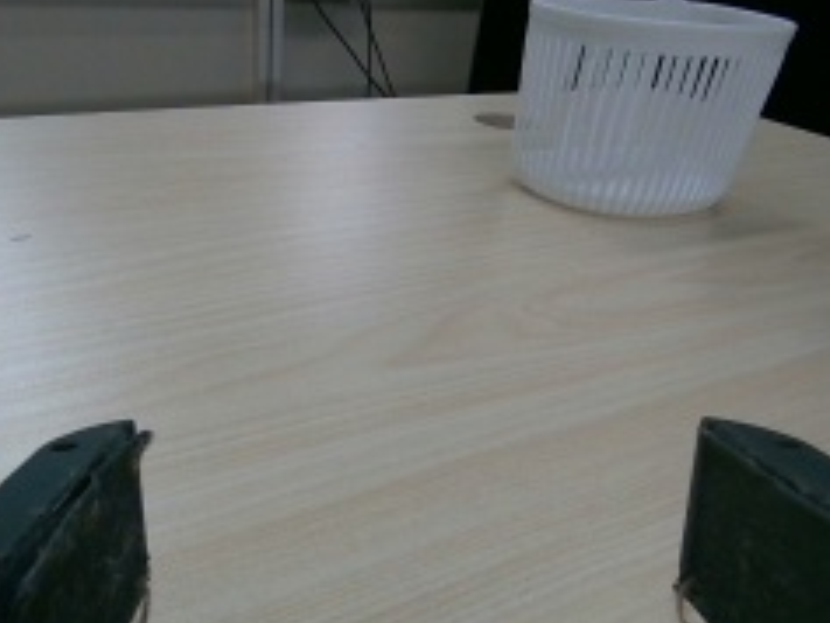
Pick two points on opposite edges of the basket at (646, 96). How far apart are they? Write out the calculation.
Real size ≈ 13.2 cm
Edges: (524, 50), (747, 143)
Apparent size = √((747 - 524)² + (143 - 50)²) = 242 px
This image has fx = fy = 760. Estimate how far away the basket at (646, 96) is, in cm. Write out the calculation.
Depth = focal length · real size / apparent size = 760 · 13.2 / 242 = 41.5 cm
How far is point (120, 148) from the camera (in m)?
0.446
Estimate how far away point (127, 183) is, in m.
0.398
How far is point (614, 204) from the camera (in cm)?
41.8
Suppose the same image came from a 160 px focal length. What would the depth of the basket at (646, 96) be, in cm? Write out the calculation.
Depth = focal length · real size / apparent size = 160 · 13.2 / 242 = 8.7 cm
